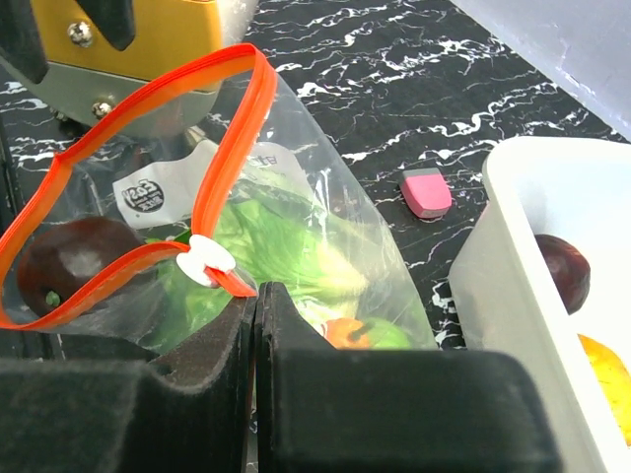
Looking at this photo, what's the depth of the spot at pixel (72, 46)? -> 14.0 inches
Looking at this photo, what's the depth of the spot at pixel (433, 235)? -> 17.6 inches
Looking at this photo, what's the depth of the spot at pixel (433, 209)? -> 17.5 inches
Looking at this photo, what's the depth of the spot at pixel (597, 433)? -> 8.2 inches
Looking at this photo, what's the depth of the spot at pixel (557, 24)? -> 25.1 inches
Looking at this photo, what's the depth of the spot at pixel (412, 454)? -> 1.2 inches
